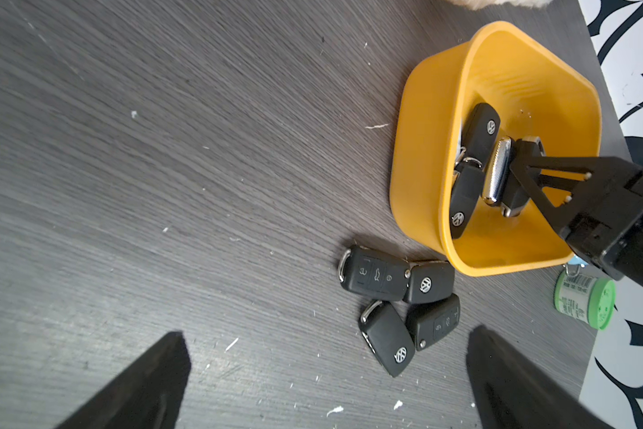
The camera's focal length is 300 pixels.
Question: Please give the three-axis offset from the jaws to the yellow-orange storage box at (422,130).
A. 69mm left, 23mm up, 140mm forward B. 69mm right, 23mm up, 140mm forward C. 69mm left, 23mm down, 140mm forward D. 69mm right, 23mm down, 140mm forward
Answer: B

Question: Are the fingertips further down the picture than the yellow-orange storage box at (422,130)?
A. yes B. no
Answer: A

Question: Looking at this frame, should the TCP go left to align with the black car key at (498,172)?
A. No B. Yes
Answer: A

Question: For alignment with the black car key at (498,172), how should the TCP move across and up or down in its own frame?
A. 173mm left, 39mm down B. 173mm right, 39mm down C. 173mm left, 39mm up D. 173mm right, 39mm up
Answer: B

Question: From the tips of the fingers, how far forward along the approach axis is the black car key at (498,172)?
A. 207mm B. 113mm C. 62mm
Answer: A

